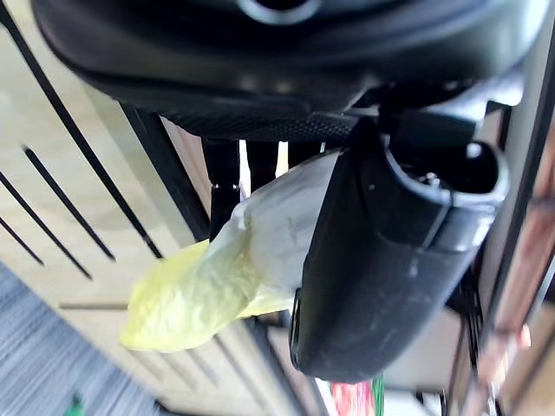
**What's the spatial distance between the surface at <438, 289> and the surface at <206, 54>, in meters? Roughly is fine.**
~0.07 m.

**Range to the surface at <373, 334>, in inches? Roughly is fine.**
~3 in.

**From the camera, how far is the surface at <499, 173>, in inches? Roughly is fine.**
~2 in.

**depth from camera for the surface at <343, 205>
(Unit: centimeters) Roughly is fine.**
~6 cm.

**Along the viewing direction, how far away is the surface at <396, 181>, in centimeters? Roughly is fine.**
~5 cm.

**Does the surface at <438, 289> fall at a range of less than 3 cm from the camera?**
No.

